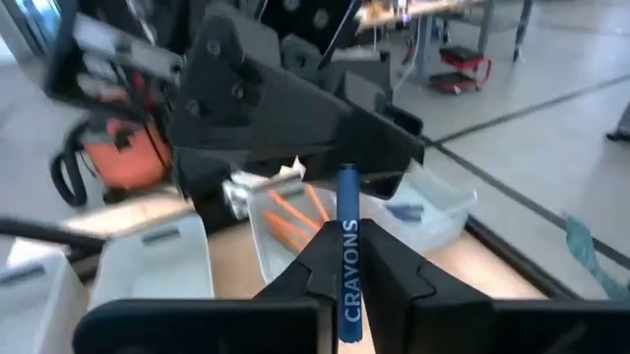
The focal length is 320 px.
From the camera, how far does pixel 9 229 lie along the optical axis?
41.5cm

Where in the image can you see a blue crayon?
[348, 258]

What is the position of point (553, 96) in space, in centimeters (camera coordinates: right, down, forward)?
(198.9, -68.9, 263.9)

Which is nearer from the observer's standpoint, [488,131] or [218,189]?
[218,189]

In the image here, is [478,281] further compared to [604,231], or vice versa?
[604,231]

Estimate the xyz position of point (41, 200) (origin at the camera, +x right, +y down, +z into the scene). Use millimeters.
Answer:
(-1833, 141, 2103)

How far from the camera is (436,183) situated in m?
0.54

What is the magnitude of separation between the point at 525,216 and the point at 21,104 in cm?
503.0

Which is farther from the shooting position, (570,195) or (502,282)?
(570,195)

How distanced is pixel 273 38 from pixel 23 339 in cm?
54.8

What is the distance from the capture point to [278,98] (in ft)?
0.38

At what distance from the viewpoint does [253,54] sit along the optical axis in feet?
0.39

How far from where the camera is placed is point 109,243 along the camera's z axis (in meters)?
0.45

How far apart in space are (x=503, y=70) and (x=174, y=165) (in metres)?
3.59

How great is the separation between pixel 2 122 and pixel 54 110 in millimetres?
445

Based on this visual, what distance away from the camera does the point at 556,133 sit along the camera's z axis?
2.21 metres

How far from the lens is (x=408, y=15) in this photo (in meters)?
2.32

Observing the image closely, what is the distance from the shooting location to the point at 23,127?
309.3 centimetres
